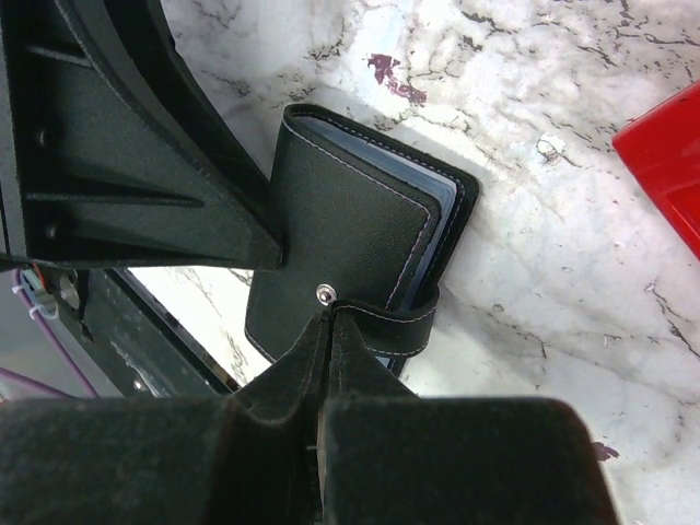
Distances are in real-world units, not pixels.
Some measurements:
Between the spot at pixel (579, 247) and the spot at pixel (149, 357), the distance is 321 mm.
Measured from the camera, the spot at pixel (149, 357) is 338 mm away.
Seen from the camera, of the spot at pixel (220, 61) and the spot at pixel (579, 247) the further one is the spot at pixel (220, 61).
Out of the spot at pixel (661, 471) and the spot at pixel (245, 55), the one further from the camera is the spot at pixel (245, 55).
